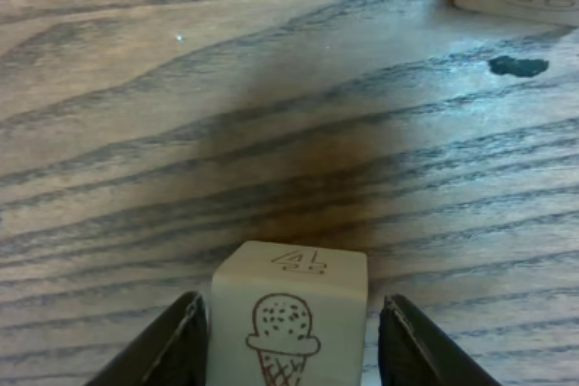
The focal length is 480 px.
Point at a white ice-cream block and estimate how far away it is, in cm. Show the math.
Location: (289, 288)
Edges: (212, 325), (364, 331)
Size in the image = √((364 - 212)² + (331 - 325)²) = 152 px
Actual size ≈ 2.8 cm
Depth = focal length × actual size / size in the image = 480 × 2.8 / 152 = 8.8 cm
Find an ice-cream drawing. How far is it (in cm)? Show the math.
Location: (283, 342)
Edges: (266, 295), (299, 381)
Size in the image = √((299 - 266)² + (381 - 295)²) = 92 px
Actual size ≈ 1.7 cm
Depth = focal length × actual size / size in the image = 480 × 1.7 / 92 = 8.9 cm
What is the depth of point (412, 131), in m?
0.12
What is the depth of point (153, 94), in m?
0.12
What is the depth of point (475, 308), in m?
0.11
